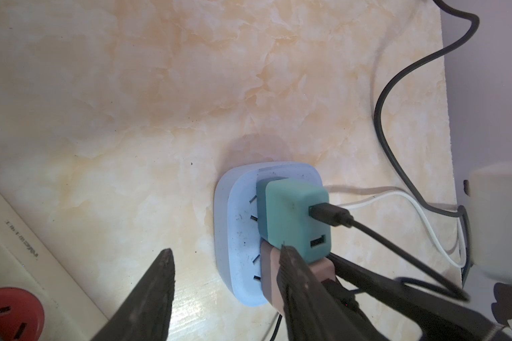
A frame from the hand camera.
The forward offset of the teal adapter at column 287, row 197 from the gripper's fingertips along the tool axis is 2.0 inches.
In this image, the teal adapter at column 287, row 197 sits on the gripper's right.
